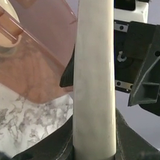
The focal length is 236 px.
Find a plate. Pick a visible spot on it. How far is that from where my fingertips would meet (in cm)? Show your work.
Where the fingertips would meet: pixel (98, 112), depth ≈ 14.9 cm
Plate: pixel (94, 56), depth ≈ 8.3 cm
Forward = object depth − fingertip depth = 8.3 − 14.9 = -6.6 cm
Right of the fingertips ≈ 0.1 cm
Down from the fingertips ≈ -2.8 cm
Distance = √(forward² + right² + down²) = √((-6.6)² + 0.1² + (-2.8)²) = 7.2 cm
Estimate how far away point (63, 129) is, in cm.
10.4
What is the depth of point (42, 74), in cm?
51.1
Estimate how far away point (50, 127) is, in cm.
62.3
